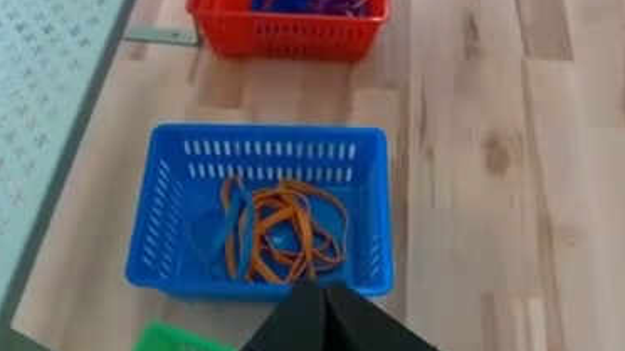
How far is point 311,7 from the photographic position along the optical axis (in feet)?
1.550

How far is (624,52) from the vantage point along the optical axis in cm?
47.3

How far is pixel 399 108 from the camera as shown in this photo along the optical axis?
44.1 centimetres

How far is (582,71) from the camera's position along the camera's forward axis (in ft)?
1.517

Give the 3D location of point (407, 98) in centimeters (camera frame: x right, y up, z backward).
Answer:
(7.4, 6.0, -44.7)

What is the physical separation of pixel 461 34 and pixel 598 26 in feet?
0.382

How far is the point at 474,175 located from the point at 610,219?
0.096 metres

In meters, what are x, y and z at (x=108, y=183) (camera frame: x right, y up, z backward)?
(-0.155, -0.006, -0.401)

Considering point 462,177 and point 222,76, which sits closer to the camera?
point 462,177

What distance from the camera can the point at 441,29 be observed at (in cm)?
48.4

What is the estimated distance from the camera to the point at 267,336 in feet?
0.256

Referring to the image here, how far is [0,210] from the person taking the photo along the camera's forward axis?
0.777ft

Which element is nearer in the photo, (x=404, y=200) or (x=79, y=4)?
(x=79, y=4)

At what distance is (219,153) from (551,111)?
26.0 centimetres

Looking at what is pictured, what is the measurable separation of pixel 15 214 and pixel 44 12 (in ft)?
0.417

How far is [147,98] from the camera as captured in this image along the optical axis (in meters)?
0.443

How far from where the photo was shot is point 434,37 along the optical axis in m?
0.479

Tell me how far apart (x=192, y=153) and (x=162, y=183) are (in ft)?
0.105

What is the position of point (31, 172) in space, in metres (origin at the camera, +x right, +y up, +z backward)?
(-0.133, 0.002, -0.248)

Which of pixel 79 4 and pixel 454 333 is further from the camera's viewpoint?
pixel 454 333

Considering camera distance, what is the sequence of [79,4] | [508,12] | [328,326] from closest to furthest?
[328,326]
[79,4]
[508,12]

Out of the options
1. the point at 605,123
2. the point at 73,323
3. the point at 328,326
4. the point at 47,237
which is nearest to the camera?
the point at 328,326

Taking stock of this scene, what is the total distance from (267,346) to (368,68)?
40.6 cm
